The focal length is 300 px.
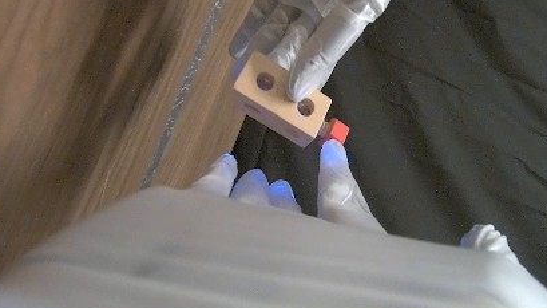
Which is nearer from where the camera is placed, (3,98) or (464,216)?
(3,98)

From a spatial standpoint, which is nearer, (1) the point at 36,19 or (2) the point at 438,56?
(1) the point at 36,19

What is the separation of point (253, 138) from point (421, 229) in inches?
15.69

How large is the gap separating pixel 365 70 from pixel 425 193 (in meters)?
0.283

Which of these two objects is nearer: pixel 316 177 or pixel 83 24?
pixel 83 24

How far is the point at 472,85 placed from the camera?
1.973 feet

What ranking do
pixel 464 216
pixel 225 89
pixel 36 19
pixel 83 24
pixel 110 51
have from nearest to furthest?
pixel 36 19
pixel 83 24
pixel 110 51
pixel 225 89
pixel 464 216

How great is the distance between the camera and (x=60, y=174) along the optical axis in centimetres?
27.1

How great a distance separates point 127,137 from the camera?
1.075 ft

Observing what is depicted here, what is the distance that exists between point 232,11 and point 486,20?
579 millimetres

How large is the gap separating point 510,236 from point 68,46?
2.501ft

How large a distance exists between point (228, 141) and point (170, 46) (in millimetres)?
268

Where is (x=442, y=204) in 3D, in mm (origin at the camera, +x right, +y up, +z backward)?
(364, -100, -583)

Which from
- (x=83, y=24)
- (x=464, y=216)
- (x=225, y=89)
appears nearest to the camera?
(x=83, y=24)

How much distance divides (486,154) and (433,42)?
261 millimetres

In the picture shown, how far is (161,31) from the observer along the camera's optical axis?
1.043 feet

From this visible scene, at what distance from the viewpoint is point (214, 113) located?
494 millimetres

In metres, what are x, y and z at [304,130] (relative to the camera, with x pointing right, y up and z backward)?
(0.021, 0.014, -0.192)

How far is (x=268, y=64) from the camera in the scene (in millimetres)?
199

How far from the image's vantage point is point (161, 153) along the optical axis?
392mm

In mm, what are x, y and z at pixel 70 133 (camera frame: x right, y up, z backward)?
(-153, 14, -266)

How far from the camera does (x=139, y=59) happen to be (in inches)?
12.00

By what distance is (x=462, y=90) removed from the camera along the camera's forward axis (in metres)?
0.603
